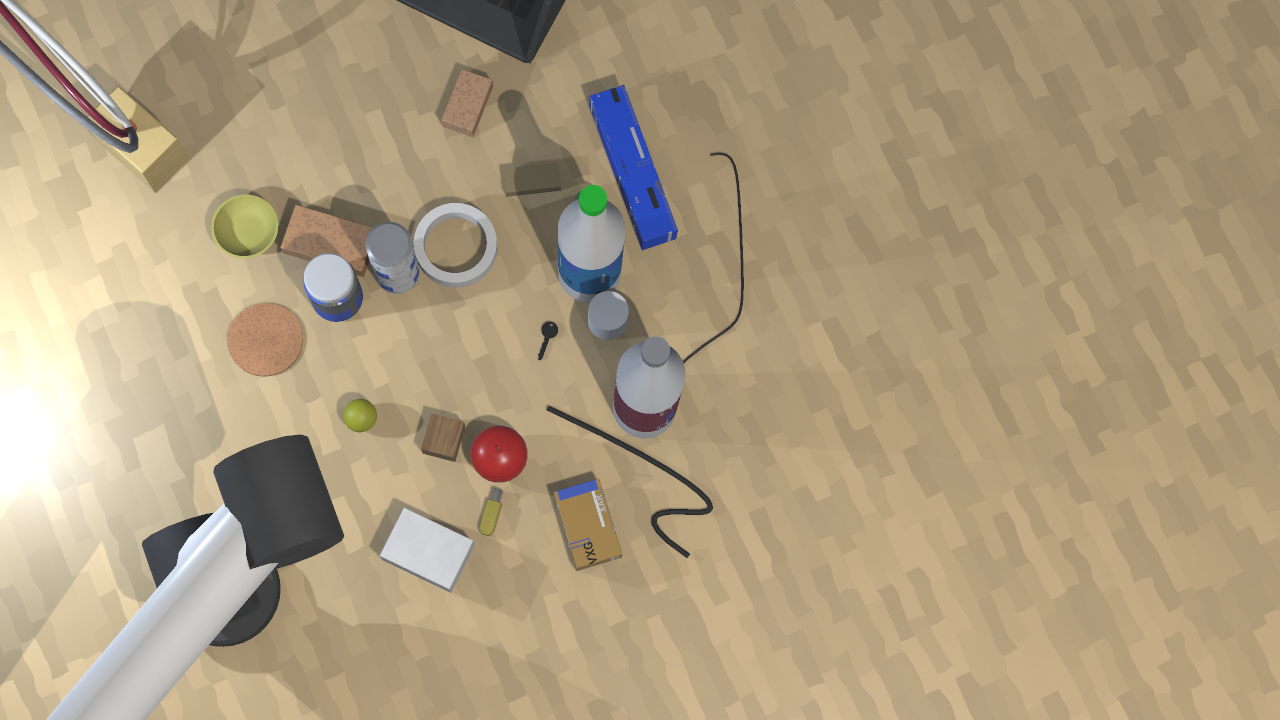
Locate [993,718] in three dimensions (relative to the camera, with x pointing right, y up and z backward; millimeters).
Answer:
(411, -417, -2374)

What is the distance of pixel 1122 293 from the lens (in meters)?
2.49

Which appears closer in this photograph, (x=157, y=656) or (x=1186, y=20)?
(x=157, y=656)

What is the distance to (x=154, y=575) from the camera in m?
2.19

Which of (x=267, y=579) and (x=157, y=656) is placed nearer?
(x=157, y=656)

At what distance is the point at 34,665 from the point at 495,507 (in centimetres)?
55.8

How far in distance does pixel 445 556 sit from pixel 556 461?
0.586ft

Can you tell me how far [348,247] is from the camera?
2442mm

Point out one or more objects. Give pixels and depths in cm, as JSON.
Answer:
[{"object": "ball", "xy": [359, 415], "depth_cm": 238.6}, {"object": "bottle", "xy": [590, 245], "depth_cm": 226.3}]

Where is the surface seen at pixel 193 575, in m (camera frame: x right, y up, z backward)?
(-0.434, -0.209, -1.984)

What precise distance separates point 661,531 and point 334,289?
18.67 inches

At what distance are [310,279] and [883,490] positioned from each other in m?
0.72

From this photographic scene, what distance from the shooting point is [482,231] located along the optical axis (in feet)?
8.14

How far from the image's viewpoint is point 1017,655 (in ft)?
7.85

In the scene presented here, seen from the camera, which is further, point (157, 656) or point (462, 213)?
point (462, 213)

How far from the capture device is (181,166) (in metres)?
2.48

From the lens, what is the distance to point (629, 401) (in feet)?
7.42

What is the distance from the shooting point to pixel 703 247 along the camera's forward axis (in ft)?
8.16
